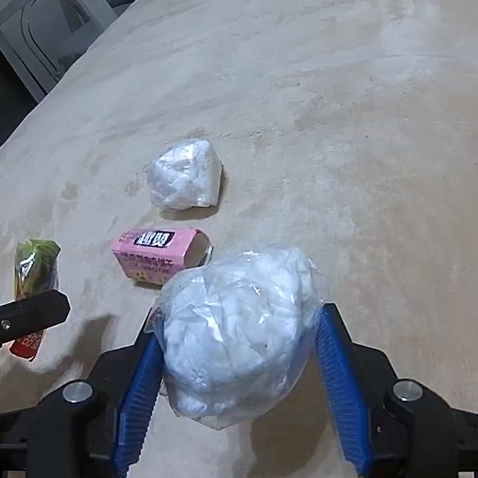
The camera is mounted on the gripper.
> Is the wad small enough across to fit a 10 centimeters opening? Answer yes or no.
Yes.
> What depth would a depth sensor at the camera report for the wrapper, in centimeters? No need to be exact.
Roughly 20 centimeters.
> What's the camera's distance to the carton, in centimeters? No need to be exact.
Roughly 24 centimeters.
